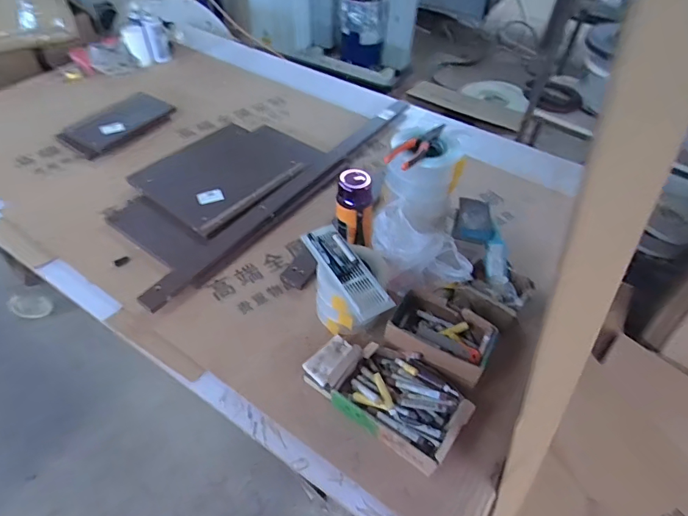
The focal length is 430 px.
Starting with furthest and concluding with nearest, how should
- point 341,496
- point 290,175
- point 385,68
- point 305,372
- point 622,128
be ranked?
1. point 385,68
2. point 290,175
3. point 305,372
4. point 341,496
5. point 622,128

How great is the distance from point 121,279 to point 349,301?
0.55 metres

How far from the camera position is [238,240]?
1.06 meters

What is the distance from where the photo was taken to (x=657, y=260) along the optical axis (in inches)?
79.76

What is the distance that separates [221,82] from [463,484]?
159.0 centimetres

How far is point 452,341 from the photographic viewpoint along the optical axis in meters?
0.84

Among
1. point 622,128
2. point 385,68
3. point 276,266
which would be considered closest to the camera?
point 622,128

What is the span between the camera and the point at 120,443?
130.4 centimetres

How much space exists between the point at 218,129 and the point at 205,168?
0.25 metres

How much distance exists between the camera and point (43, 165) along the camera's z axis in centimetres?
128.2

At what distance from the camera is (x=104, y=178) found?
118.5cm

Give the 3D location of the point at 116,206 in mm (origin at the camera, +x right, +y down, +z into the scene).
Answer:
(-594, -135, 1128)

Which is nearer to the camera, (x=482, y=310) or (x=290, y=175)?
(x=482, y=310)

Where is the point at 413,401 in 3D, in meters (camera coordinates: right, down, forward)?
(0.124, 0.254, 0.767)

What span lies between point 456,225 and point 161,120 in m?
1.02

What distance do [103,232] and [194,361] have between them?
0.47 metres

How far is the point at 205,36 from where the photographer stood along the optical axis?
1.89 metres

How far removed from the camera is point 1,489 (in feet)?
4.09

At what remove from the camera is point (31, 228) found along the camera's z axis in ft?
3.53

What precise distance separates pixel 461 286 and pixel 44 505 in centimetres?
129.9

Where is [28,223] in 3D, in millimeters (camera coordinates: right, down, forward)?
(-793, -87, 1084)

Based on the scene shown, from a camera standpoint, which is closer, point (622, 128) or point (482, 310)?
point (622, 128)

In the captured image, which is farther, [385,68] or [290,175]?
[385,68]
